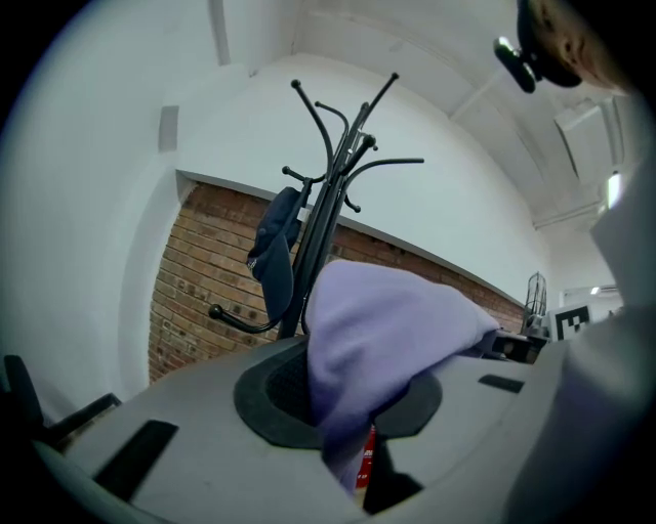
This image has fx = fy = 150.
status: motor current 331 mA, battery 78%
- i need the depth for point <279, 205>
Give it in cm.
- around 28.8 centimeters
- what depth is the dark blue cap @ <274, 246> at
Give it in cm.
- around 24.4 centimeters
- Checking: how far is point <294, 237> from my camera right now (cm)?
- around 29.3 centimeters
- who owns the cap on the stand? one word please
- unknown
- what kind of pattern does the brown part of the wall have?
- it has rows of bricks with lighter mortar lines between them.
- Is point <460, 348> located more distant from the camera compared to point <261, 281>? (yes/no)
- no
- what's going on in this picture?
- a black coat rack with a dark blue cap hanging on it stands in a white room with a brick wall section, and a light purple cloth is draped in front of it.
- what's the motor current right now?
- 331 mA
